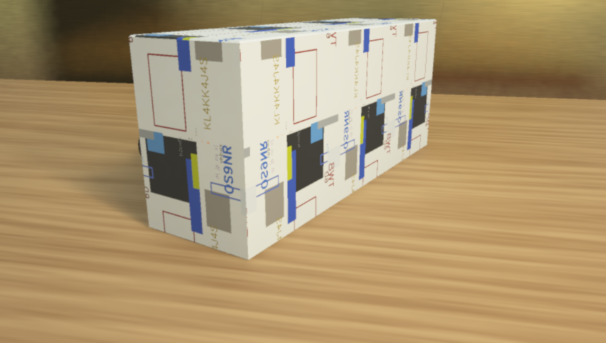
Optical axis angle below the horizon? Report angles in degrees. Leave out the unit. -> 19
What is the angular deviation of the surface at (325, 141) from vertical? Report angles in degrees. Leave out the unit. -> 0
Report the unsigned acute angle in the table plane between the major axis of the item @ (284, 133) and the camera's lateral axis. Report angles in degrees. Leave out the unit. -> 57
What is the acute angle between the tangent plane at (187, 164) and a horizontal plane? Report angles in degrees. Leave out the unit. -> 90
